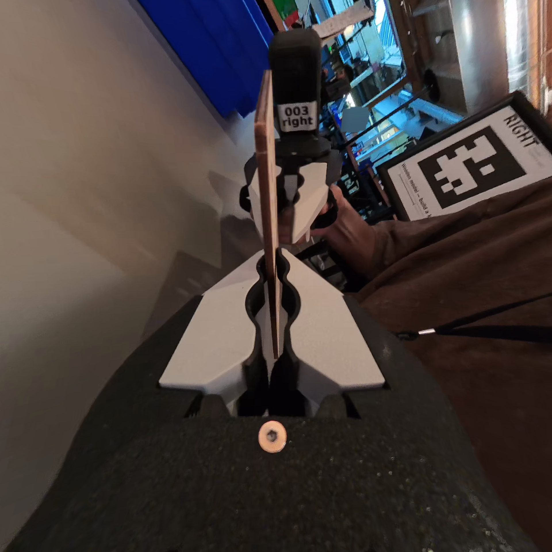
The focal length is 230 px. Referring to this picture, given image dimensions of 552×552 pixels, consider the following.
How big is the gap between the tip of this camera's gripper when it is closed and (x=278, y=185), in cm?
9.6

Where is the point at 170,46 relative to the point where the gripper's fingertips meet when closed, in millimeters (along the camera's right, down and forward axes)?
(-137, -284, 149)

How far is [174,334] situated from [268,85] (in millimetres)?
101

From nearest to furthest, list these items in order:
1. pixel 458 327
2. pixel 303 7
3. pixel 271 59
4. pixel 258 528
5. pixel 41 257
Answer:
pixel 258 528 → pixel 41 257 → pixel 271 59 → pixel 458 327 → pixel 303 7

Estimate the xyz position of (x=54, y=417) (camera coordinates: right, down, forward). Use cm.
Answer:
(-8.8, 5.6, 9.2)

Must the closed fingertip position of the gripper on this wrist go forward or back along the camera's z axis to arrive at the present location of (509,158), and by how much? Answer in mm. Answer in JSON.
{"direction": "forward", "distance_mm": 340}

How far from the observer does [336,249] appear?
41.5 centimetres

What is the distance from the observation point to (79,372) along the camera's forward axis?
0.104m

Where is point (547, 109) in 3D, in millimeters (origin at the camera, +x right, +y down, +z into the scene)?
(3533, -2162, 3016)

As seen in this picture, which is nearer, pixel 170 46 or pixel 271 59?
pixel 271 59

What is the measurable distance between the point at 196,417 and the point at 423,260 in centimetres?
37.9

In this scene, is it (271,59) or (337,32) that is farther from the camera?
(337,32)

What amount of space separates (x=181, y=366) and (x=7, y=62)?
0.657 feet

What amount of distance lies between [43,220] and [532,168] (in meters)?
0.750

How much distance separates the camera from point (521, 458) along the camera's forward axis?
18.8 cm

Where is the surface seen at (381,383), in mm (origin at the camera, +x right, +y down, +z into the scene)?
(29, 30, 64)

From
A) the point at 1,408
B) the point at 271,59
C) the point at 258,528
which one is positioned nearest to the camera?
the point at 258,528

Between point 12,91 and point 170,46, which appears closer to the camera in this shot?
point 12,91

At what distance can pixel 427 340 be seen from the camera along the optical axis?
283 millimetres

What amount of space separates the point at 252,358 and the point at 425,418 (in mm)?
47

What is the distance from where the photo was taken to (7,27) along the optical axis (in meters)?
0.137

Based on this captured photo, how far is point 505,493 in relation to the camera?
184mm

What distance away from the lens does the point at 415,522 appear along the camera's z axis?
3.9 cm

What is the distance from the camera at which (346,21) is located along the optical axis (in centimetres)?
188.0

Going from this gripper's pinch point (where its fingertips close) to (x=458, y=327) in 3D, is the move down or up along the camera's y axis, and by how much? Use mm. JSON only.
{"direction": "down", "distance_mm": 75}

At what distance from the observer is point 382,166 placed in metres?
0.643

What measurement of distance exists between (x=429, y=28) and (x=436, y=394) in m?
6.732
